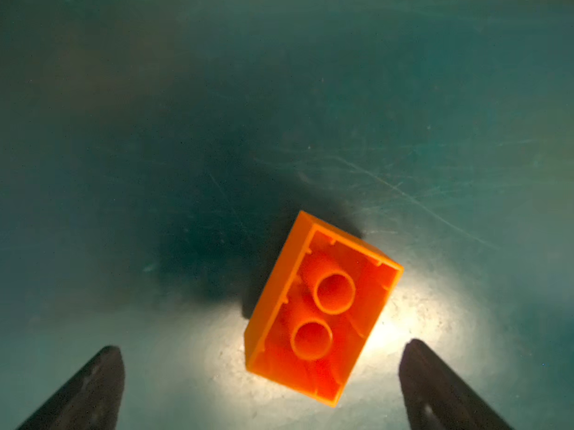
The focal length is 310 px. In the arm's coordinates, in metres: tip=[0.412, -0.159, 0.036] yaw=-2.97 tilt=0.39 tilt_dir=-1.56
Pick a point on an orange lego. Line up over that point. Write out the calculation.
Orange lego: pixel (334, 277)
Spot straight below the gripper: (251, 344)
Offset right in the image ≈ 0.028 m
Offset up in the image ≈ 0.019 m
Image right, in the arm's axes = (cos(yaw), sin(yaw)) = (cos(-2.97), sin(-2.97)) = (-0.985, -0.171)
Image up, in the arm's axes = (-sin(yaw), cos(yaw)) = (0.171, -0.985)
Move = offset right * image right + offset up * image up = 0.028 * (-0.985, -0.171) + 0.019 * (0.171, -0.985) = (-0.024, -0.024) m
Goal = tip + move = (0.412, -0.159) + (-0.024, -0.024) = (0.388, -0.183) m
Distance to move = sqrt((-0.024)^2 + (-0.024)^2) = 0.034 m
Lined up already (within 0.02 m)? 0.034 >= 0.02, so no
